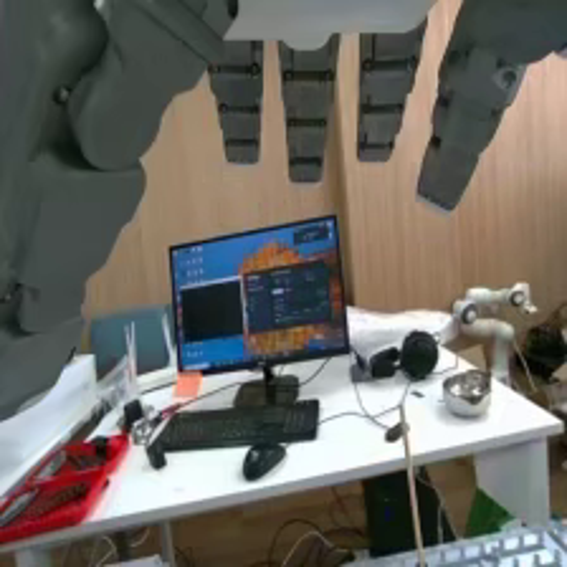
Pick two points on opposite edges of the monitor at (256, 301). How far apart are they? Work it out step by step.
True span ≈ 53.4 cm
Opposite edges: (175, 309), (342, 293)
Apparent span = √((342 − 175)² + (309 − 293)²) = 168 px
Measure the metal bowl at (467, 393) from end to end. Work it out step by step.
True span ≈ 10.3 cm
Opposite edges: (444, 393), (489, 393)
Apparent span = 489 − 444 = 45 px
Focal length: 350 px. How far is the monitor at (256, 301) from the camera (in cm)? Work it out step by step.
Depth = focal length × true span ÷ apparent span = 350 × 53.4 ÷ 168 = 111.2 cm
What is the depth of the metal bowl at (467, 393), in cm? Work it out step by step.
Depth = focal length × true span ÷ apparent span = 350 × 10.3 ÷ 45 = 80.1 cm
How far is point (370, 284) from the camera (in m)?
2.623
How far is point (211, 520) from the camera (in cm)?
189.8
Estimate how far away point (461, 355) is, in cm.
205.7
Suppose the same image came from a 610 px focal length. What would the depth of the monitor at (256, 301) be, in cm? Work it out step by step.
Depth = focal length × true span ÷ apparent span = 610 × 53.4 ÷ 168 = 193.9 cm
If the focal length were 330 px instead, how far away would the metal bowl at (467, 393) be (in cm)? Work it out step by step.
Depth = focal length × true span ÷ apparent span = 330 × 10.3 ÷ 45 = 75.5 cm
